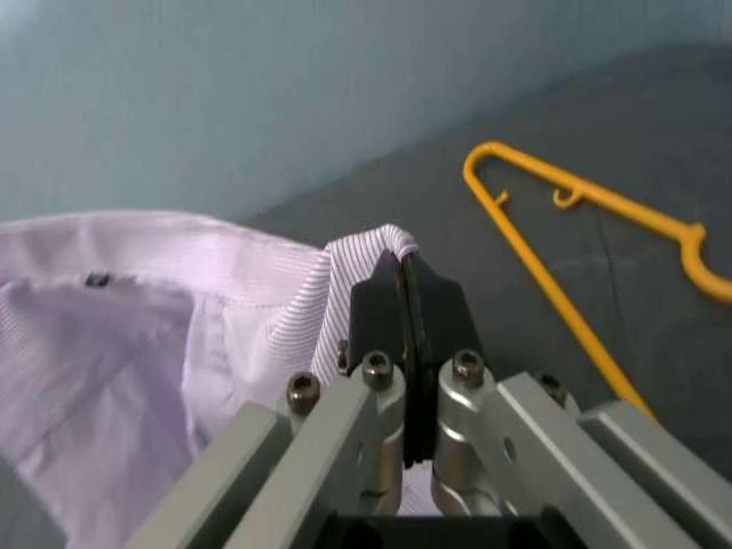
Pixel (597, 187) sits 35.9 cm from the camera.
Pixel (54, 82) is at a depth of 56.3 cm.
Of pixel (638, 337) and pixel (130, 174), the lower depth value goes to pixel (638, 337).
